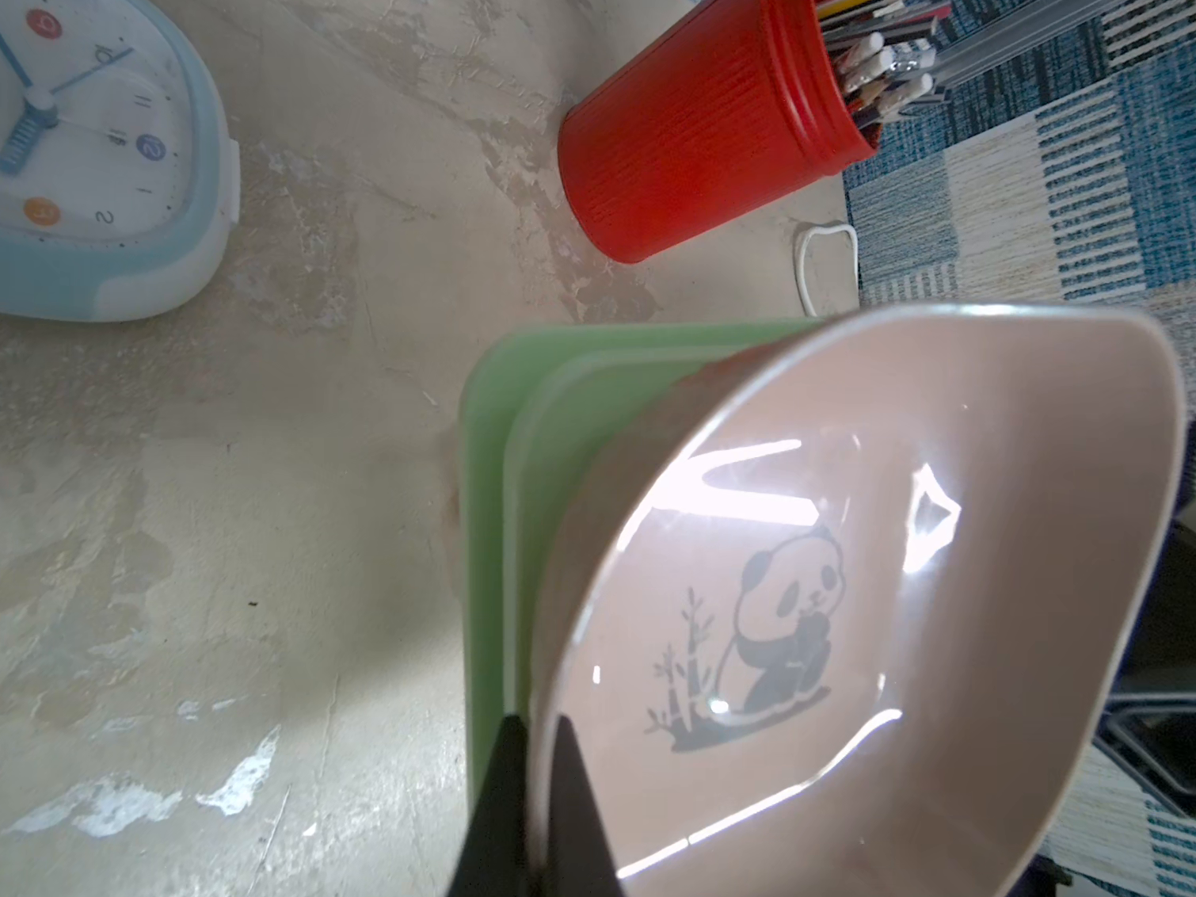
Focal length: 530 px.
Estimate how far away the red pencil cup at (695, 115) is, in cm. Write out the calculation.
Physical size ≈ 15.1 cm
Edges: (561, 175), (827, 57)
Size in the image = √((827 - 561)² + (175 - 57)²) = 291 px
Depth = focal length × physical size / size in the image = 530 × 15.1 / 291 = 27.5 cm
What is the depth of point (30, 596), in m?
0.161
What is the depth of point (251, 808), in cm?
19.1
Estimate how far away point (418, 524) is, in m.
0.244
